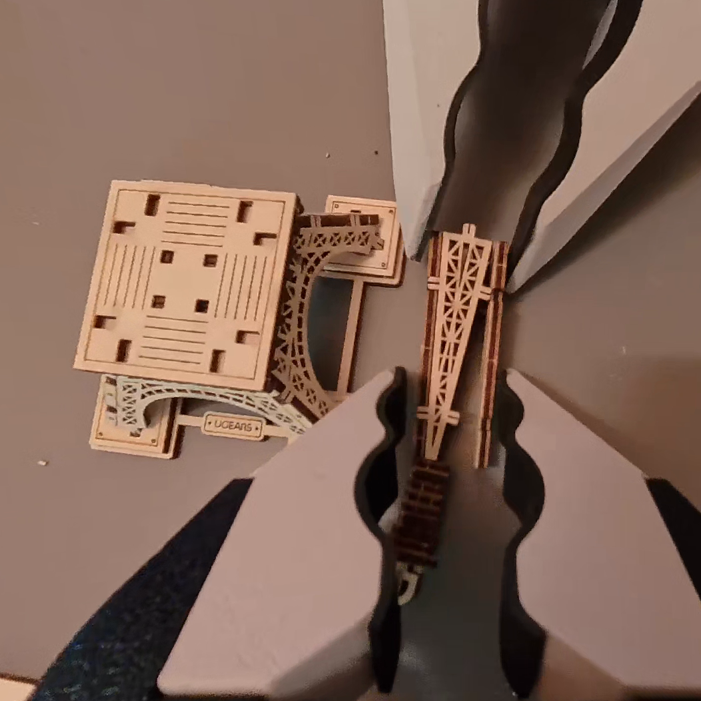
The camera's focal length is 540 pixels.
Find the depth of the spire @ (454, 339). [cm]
14.5 centimeters

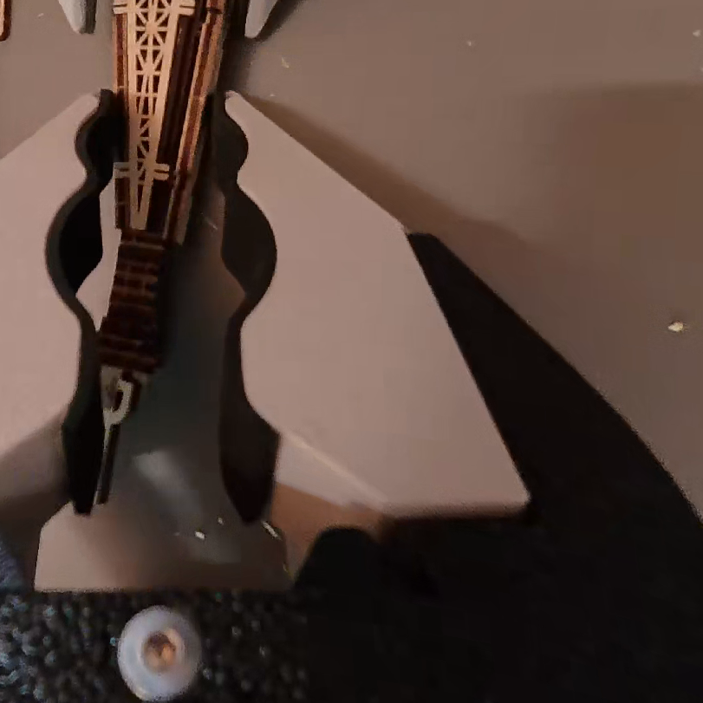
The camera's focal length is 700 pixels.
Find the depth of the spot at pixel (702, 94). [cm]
14.5 centimeters

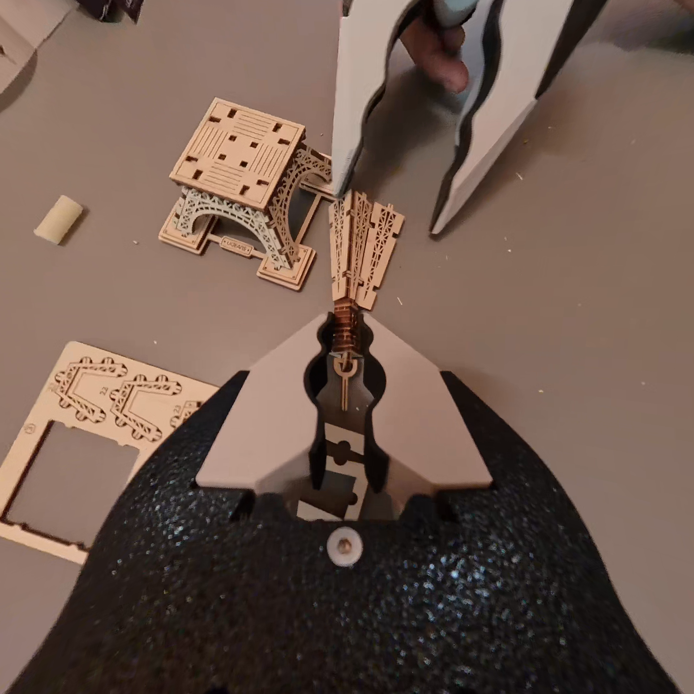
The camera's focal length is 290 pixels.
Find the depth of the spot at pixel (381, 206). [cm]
16.4 centimeters

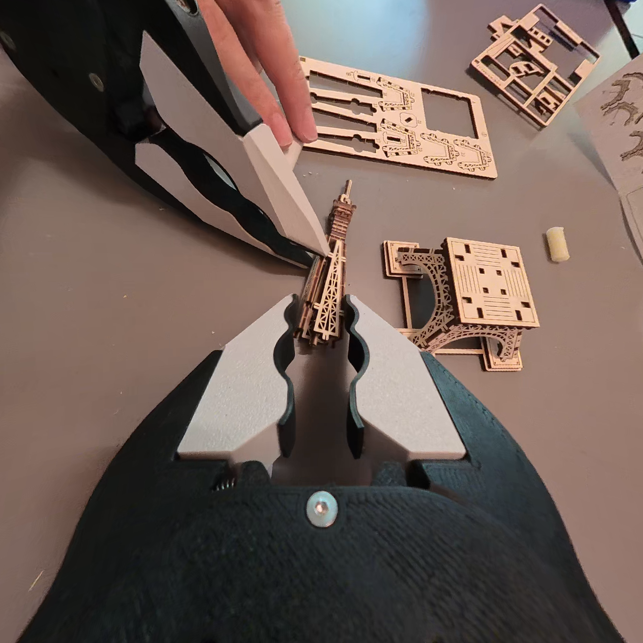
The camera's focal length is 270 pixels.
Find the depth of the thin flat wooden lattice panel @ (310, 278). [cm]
15.0 centimeters

